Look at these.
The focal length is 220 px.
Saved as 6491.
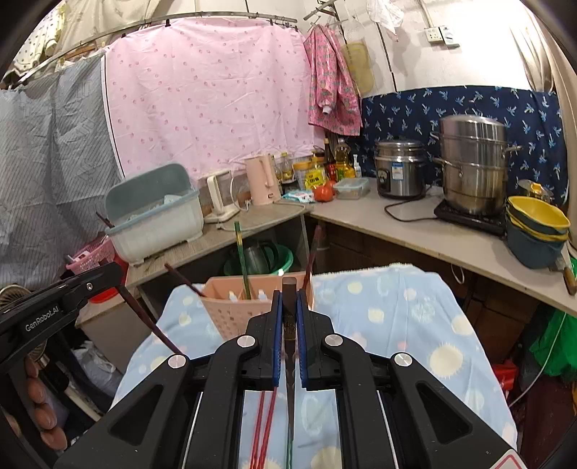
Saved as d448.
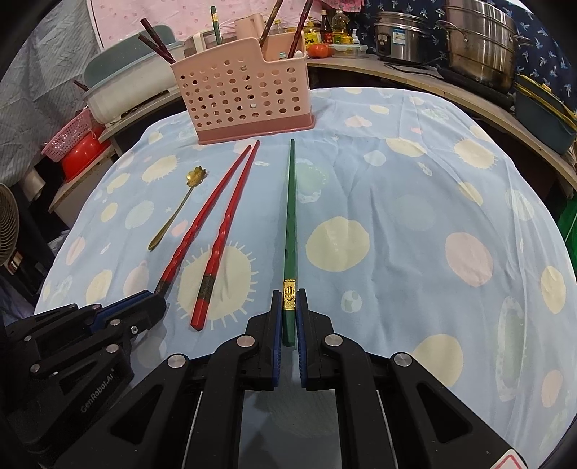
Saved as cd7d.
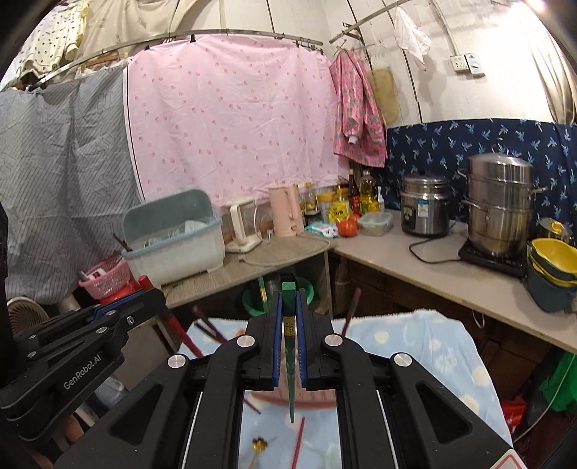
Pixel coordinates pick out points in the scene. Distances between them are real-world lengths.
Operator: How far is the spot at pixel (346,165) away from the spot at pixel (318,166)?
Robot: around 7.1 inches
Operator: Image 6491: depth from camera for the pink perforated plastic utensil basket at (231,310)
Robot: around 13.2 inches
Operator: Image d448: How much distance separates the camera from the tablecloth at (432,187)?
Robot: around 7.0 inches
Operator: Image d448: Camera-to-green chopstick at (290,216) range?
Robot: around 6.7 inches
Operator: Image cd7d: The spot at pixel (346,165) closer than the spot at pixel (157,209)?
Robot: no
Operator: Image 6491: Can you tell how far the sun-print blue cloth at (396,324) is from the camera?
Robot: around 14.9 inches
